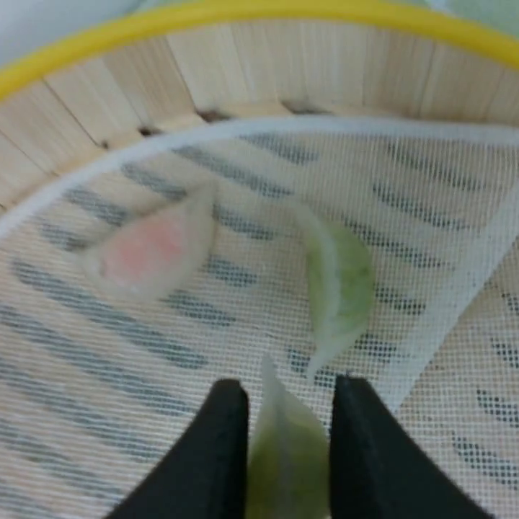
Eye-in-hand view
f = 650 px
Query: More than 5 centimeters wide: is that true of the pink dumpling @ x=143, y=253?
Result: No.
Query: Say how far the steamer basket @ x=259, y=64 is from the pink dumpling @ x=143, y=253.
Result: 6.6 centimeters.
Query: Let me know the depth of the pink dumpling @ x=143, y=253.
Result: 19.8 centimeters.
Query: Length of the pink dumpling @ x=143, y=253 (longest side)?
Result: 3.9 centimeters.
